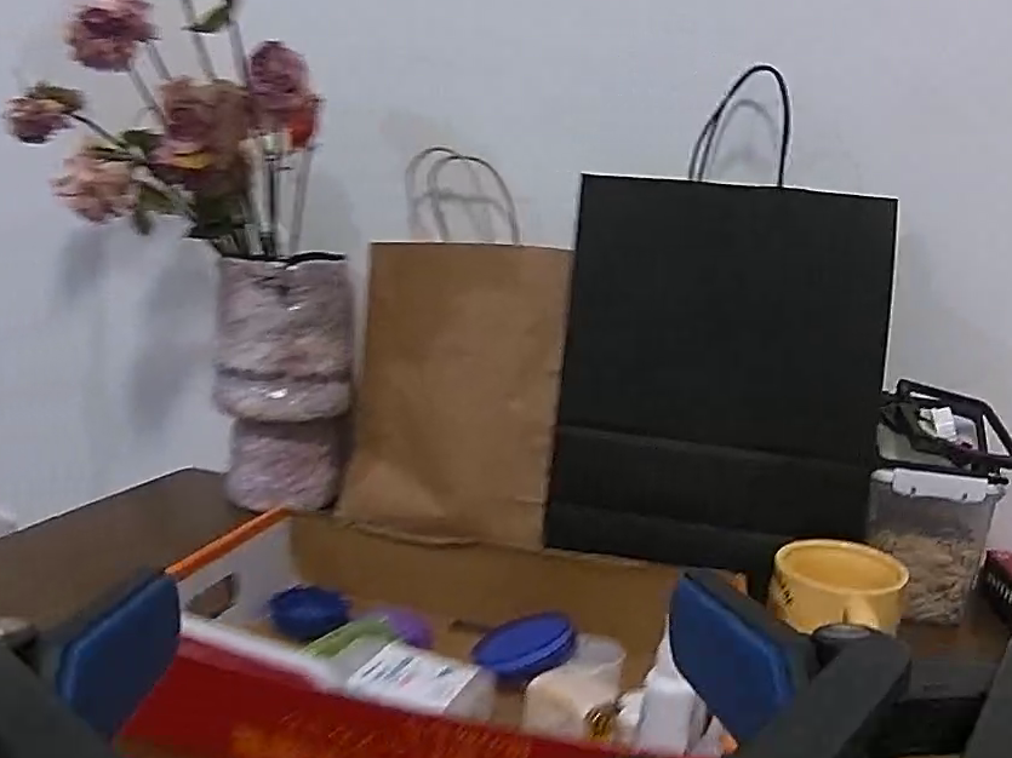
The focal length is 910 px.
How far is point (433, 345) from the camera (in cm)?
80.5
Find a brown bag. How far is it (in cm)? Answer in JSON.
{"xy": [462, 322], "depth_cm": 79.1}
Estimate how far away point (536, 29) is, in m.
0.79
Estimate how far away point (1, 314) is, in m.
1.12
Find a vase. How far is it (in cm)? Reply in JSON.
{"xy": [287, 339], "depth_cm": 80.2}
